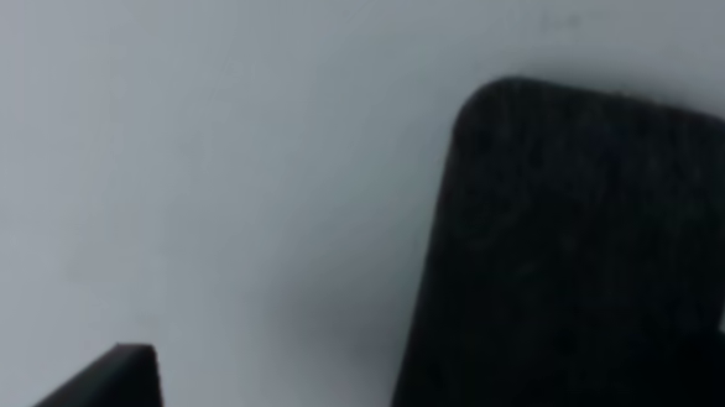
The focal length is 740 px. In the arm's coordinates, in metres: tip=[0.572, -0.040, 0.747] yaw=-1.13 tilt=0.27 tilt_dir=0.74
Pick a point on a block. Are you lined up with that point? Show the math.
Block: pixel (582, 282)
Going straight down, the gripper lands at: (422, 379)
Gap right in the picture ≈ 0.025 m
Gap up in the picture ≈ 0.017 m
Picture right, in the arm's axes = (cos(yaw), sin(yaw)) = (cos(-1.13), sin(-1.13)) = (0.427, -0.904)
Picture up, in the arm's axes = (-sin(yaw), cos(yaw)) = (0.904, 0.427)
Move = gap right · picture right + gap up · picture up = 0.025 · (0.427, -0.904) + 0.017 · (0.904, 0.427) = (0.026, -0.015) m
New position = tip + move = (0.572, -0.040) + (0.026, -0.015) = (0.598, -0.055) m
Distance to move = √(0.026² + (-0.015)²) = 0.030 m
Lined up (within 0.02 m)? 0.030 ≥ 0.02, so no
